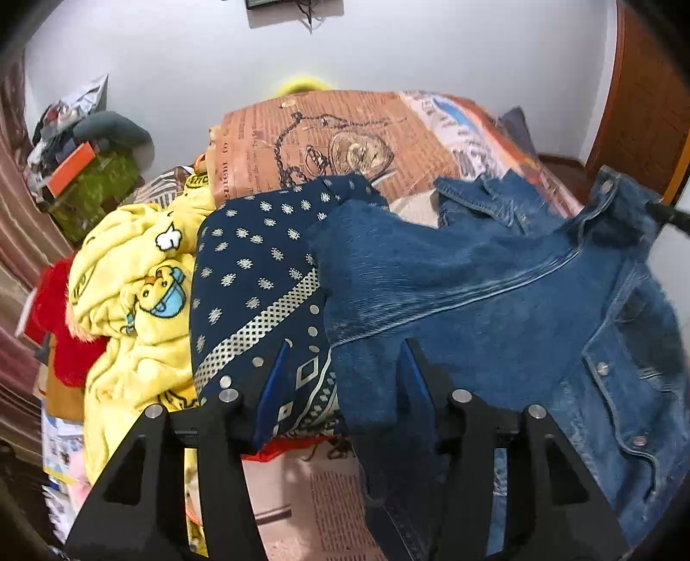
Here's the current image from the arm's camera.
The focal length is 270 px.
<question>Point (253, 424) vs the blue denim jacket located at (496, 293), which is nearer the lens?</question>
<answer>point (253, 424)</answer>
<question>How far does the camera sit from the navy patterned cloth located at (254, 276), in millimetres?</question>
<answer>200 millimetres</answer>
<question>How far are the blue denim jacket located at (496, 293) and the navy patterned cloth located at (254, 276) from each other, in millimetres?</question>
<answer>196 millimetres</answer>
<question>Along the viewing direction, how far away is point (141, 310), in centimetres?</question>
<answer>23.5 centimetres</answer>
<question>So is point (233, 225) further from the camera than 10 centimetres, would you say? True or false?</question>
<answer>true</answer>
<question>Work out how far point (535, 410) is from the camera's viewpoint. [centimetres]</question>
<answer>6.1 centimetres</answer>
